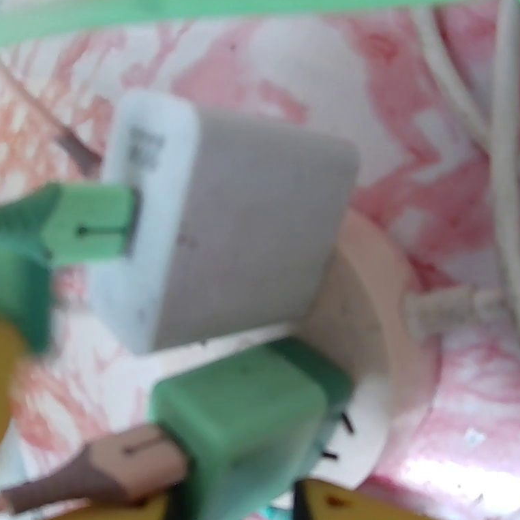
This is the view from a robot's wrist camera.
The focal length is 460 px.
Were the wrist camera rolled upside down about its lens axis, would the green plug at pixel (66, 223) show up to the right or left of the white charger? Right.
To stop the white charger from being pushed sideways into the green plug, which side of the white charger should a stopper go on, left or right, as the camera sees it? Left.
